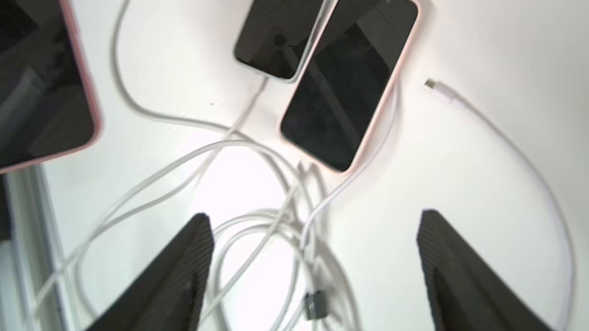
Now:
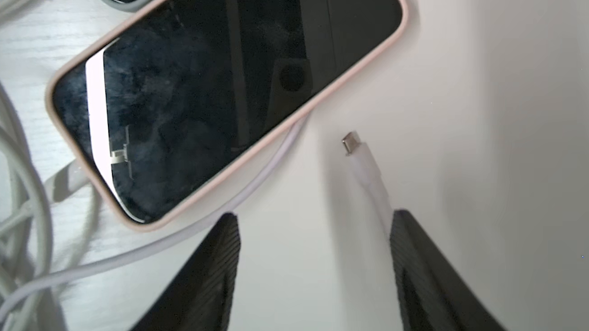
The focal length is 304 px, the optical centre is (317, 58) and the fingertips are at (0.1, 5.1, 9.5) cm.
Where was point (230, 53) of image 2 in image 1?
[344, 72]
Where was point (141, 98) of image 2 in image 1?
[316, 113]
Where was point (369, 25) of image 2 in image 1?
[404, 21]
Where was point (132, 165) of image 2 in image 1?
[326, 146]
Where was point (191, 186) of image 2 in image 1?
[358, 142]
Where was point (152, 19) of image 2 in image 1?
[304, 78]
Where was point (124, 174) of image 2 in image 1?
[324, 152]
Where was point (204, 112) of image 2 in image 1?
[345, 105]
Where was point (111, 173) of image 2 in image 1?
[319, 154]
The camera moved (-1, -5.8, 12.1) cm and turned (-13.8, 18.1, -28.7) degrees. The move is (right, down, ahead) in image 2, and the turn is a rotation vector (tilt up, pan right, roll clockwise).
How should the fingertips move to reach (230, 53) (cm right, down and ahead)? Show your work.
Same point in image 1: (344, 72)
Lens distortion: small
With the camera's turn undone = (344, 72) rotated by (13.8, -18.1, 28.7) degrees = (258, -13)
Parallax in y = -13 - 53 = -66 px
Pixels from centre = -13 - 58 = -71 px
Depth = (focal length × move down - pixels from centre × move ahead) / parallax = (304 × (-5.8) - (-71) × 12.1) / (-66) = (-1763.2 - (-859.1)) / (-66) = -904.1 / (-66) = 13.7 cm
Right of the camera = (x - centre x) × depth / focal length = (230 - 317) × 13.7 / 304 = -3.9 cm
Down from the camera = (y - centre y) × depth / focal length = (53 - 58) × 13.7 / 304 = -0.2 cm
Offset = (right, down, depth) - fingertips = (-3.9, -0.2, 13.7) - (0.1, 5.1, 9.5) = (-4.0, -5.3, 4.2) cm
If I closed now, would that point be between the fingertips? no
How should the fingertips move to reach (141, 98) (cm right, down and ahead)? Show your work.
Same point in image 1: (316, 113)
Lens distortion: small
With the camera's turn undone = (316, 113) rotated by (13.8, -18.1, 28.7) degrees = (211, 10)
Parallax in y = 10 - 98 = -88 px
Pixels from centre = 10 - 58 = -48 px
Depth = (focal length × move down - pixels from centre × move ahead) / parallax = (304 × (-5.8) - (-48) × 12.1) / (-88) = (-1763.2 - (-580.8)) / (-88) = -1182.4 / (-88) = 13.4 cm
Right of the camera = (x - centre x) × depth / focal length = (141 - 317) × 13.4 / 304 = -7.8 cm
Down from the camera = (y - centre y) × depth / focal length = (98 - 58) × 13.4 / 304 = 1.8 cm
Offset = (right, down, depth) - fingertips = (-7.8, 1.8, 13.4) - (0.1, 5.1, 9.5) = (-7.9, -3.3, 3.9) cm
If I closed now, would that point be between the fingertips? no
